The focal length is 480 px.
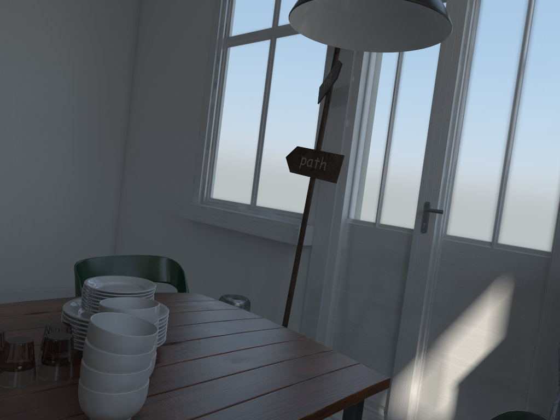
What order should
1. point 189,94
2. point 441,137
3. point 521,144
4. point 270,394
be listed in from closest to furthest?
point 270,394
point 521,144
point 441,137
point 189,94

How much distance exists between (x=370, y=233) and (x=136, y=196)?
295 cm

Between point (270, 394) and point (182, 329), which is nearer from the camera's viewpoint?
point (270, 394)

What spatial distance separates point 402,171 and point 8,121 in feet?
12.1

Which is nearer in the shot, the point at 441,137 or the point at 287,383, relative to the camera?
the point at 287,383

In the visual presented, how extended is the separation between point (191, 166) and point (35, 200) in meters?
1.67

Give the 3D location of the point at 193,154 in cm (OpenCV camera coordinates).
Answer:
(-78, -58, 437)

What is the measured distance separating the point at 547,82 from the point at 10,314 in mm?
2506

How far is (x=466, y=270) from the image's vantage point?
2.57 m

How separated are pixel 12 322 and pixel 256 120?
2.67 metres

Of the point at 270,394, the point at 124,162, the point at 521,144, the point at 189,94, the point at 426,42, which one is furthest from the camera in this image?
the point at 124,162

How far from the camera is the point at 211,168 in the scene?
4.25 meters

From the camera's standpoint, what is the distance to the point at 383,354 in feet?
9.55

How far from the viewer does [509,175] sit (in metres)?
2.45

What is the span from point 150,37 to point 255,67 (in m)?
1.74

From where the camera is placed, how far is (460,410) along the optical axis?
256 cm

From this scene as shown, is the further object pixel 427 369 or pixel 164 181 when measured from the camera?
pixel 164 181

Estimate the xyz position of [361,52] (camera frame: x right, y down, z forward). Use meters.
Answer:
(0.52, -1.05, 3.07)

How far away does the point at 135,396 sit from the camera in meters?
0.99

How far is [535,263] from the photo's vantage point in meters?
2.33

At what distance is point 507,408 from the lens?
2.39 m

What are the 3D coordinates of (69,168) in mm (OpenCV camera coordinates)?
(-2149, -516, 4942)

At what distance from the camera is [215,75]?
4.21 m
